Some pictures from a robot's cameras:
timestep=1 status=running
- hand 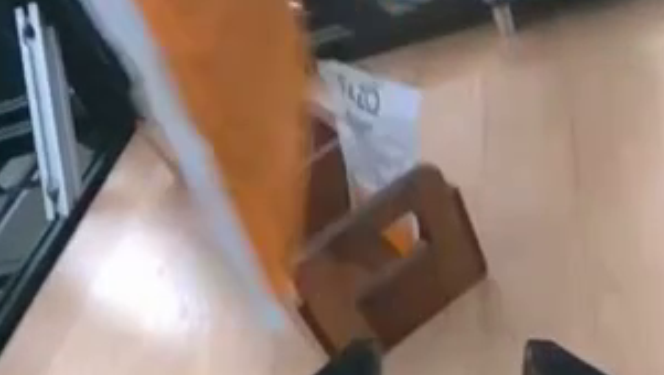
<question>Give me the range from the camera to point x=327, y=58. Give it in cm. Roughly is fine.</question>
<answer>52cm.</answer>
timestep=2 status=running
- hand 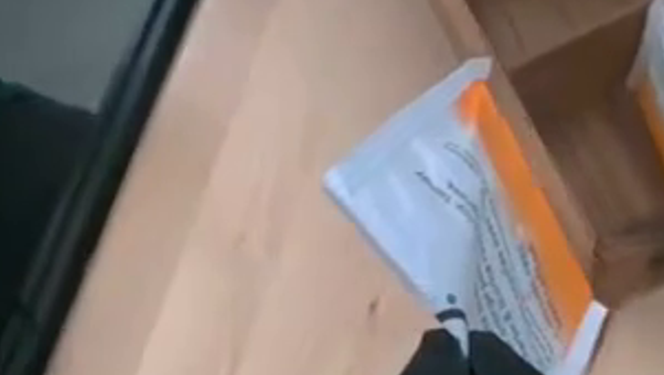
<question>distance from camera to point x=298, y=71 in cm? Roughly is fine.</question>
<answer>34cm.</answer>
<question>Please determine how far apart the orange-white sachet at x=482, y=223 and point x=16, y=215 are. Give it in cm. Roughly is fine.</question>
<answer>30cm.</answer>
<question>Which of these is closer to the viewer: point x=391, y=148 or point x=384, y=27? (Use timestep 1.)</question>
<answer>Point x=391, y=148.</answer>
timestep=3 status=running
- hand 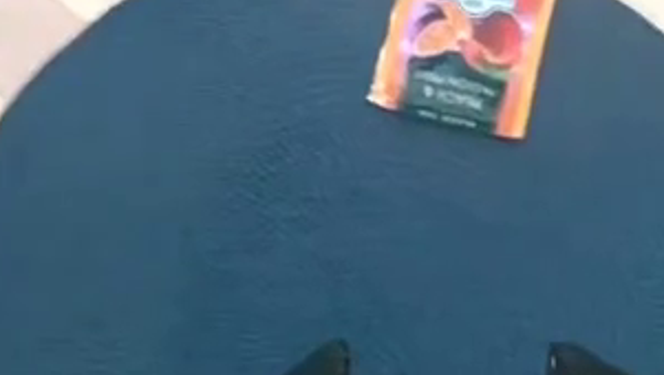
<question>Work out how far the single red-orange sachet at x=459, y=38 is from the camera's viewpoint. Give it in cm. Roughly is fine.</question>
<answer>31cm.</answer>
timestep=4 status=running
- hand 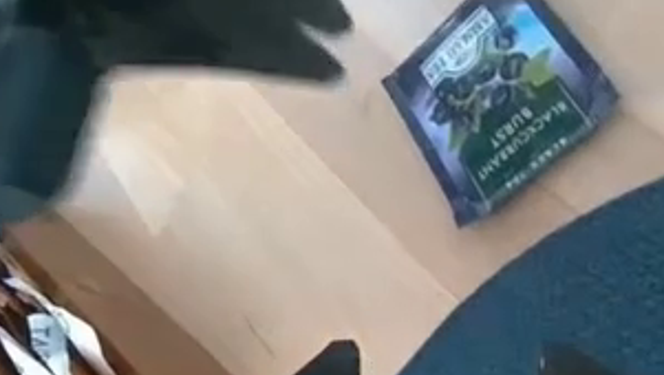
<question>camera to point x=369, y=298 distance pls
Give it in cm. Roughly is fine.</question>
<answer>26cm.</answer>
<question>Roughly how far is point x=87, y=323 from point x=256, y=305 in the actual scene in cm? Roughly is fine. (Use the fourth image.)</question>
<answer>7cm.</answer>
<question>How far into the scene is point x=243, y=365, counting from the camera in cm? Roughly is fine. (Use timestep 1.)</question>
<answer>33cm.</answer>
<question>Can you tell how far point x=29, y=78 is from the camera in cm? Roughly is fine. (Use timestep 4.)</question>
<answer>15cm.</answer>
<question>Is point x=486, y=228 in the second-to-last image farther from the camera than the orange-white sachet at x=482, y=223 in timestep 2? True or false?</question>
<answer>True.</answer>
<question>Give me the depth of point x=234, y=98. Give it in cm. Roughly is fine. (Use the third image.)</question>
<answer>32cm.</answer>
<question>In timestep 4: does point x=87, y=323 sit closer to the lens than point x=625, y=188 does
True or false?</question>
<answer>False.</answer>
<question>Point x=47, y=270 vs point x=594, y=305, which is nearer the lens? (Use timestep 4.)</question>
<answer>Point x=594, y=305.</answer>
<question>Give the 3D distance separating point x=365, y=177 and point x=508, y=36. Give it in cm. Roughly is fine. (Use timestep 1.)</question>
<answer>19cm.</answer>
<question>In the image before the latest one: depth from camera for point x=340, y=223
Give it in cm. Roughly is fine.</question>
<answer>30cm.</answer>
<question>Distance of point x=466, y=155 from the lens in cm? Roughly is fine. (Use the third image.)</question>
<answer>30cm.</answer>
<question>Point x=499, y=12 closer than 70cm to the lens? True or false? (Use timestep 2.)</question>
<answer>True.</answer>
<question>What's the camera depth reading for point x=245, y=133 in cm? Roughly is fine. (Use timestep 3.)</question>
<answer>31cm.</answer>
